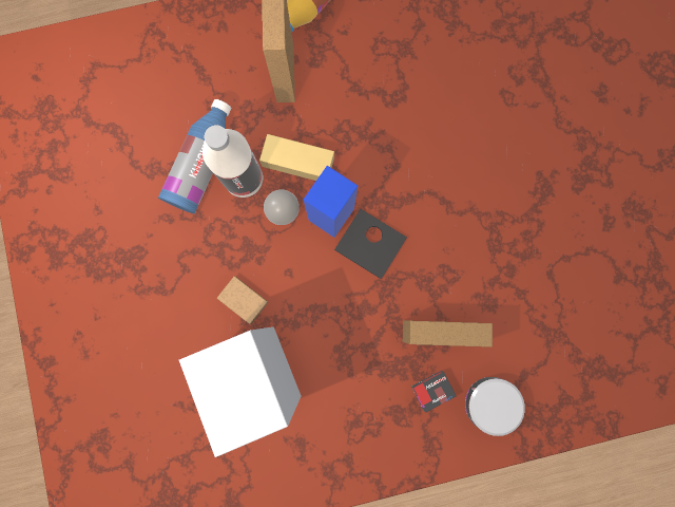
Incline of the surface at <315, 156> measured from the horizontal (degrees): 0 degrees
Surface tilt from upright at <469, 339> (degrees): 90 degrees
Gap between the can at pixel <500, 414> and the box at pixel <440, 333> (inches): 2.1 inches
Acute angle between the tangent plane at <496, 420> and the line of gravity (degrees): 90 degrees
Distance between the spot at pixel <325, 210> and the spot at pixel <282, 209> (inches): 5.0 inches
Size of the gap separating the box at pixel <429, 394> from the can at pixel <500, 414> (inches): 0.8 inches
